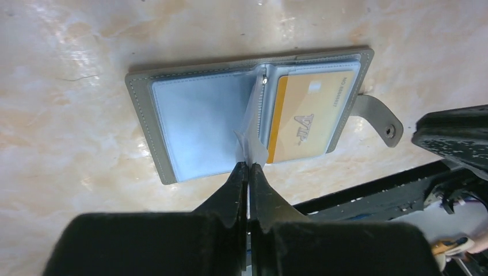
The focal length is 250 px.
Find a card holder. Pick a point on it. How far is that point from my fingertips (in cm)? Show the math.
Where the fingertips would meet: pixel (248, 170), depth ~ 14.9 cm
Card holder: pixel (190, 99), depth ~ 15.7 cm
Ahead = object depth - fingertip depth = 15.7 - 14.9 = 0.8 cm
Right of the fingertips ~ -3.6 cm
Down from the fingertips ~ -4.4 cm
Straight-line distance = sqrt(ahead**2 + right**2 + down**2) = sqrt(0.8**2 + (-3.6)**2 + (-4.4)**2) = 5.7 cm
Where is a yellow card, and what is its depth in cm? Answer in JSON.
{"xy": [312, 94], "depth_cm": 17.4}
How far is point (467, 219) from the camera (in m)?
0.570
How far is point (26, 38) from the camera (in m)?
0.117
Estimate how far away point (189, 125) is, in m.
0.170
